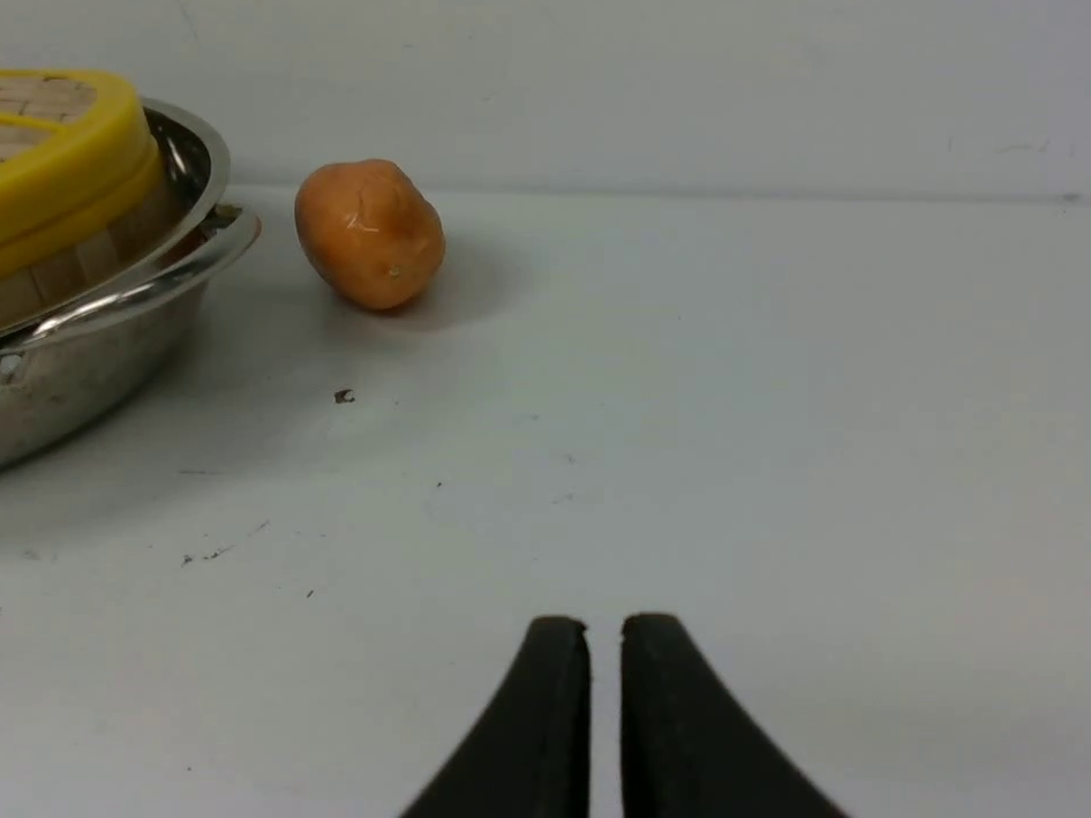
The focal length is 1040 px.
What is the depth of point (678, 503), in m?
0.368
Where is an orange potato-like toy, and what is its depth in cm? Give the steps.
Position in the image: (371, 239)
Endpoints: (316, 169), (420, 293)
Apparent size = √((420 - 316)² + (293 - 169)²) = 162 px
Real size ≈ 7.2 cm
Distance from the camera = focal length · real size / apparent size = 1040 · 7.2 / 162 = 46.2 cm
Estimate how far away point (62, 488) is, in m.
0.386
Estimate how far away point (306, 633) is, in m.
0.325
